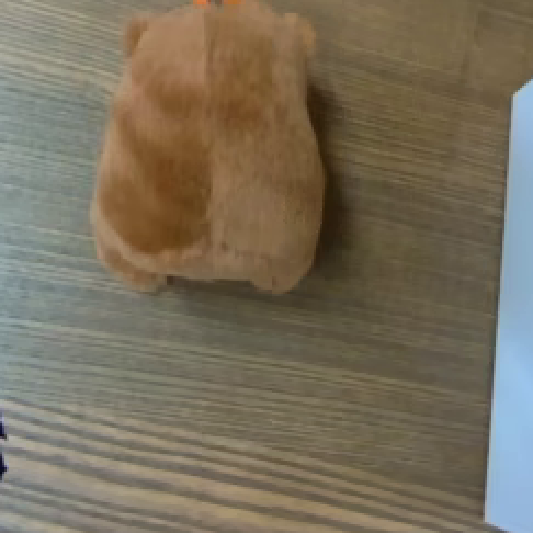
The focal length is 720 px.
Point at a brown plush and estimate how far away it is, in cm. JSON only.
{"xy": [207, 191], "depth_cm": 21.8}
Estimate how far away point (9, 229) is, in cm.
27.8
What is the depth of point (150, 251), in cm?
22.7
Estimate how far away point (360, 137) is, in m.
0.322
